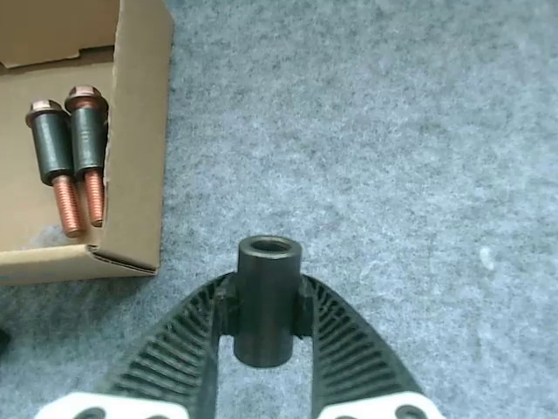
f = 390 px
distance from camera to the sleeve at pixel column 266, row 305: 11.2cm
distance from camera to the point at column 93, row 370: 17.9cm
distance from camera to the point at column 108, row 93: 22.0cm
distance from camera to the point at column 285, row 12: 21.8cm
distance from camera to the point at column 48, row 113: 20.1cm
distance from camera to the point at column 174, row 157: 20.3cm
